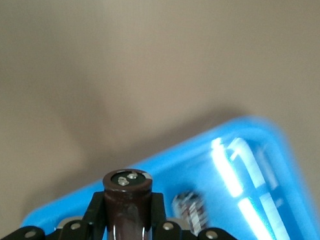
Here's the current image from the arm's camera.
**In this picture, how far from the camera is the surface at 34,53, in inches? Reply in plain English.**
Seen from the camera, the surface at 34,53 lies at a depth of 9.3 inches.

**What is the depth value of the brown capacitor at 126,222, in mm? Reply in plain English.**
The distance between the lens and the brown capacitor at 126,222 is 142 millimetres.

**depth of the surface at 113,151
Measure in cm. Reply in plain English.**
The estimated depth of the surface at 113,151 from the camera is 24.7 centimetres.

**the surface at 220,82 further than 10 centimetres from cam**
yes

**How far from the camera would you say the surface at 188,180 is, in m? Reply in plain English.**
The surface at 188,180 lies at roughly 0.247 metres from the camera.

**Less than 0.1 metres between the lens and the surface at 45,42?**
no

